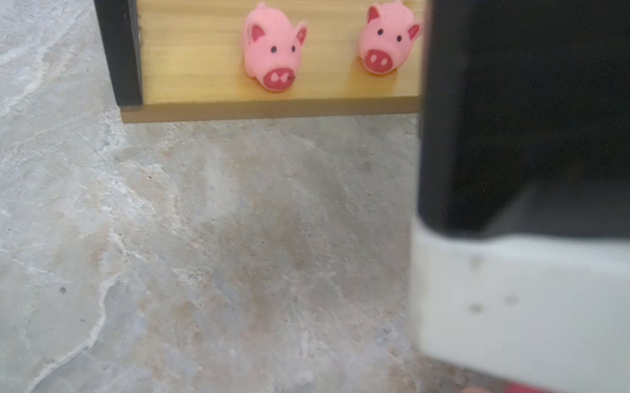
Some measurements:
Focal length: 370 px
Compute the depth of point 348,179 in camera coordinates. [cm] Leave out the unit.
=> 19.8
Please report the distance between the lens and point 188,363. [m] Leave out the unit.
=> 0.121
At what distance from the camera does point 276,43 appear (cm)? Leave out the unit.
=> 19.5
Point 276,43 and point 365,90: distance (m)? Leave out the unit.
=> 0.063
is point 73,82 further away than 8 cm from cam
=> Yes
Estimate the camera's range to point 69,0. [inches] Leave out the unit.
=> 9.5
